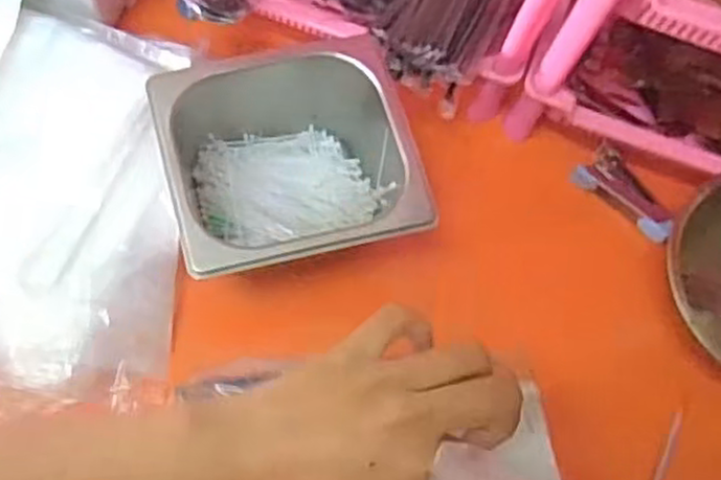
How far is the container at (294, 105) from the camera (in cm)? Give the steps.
Endpoints: (167, 187), (412, 135)
Real size ≈ 18.9 cm
Size in the image = sqrt((412 - 167)^2 + (187 - 135)^2) = 250 px
Focal length ≈ 760 px
Depth = focal length * real size / size in the image = 760 * 18.9 / 250 = 57.5 cm
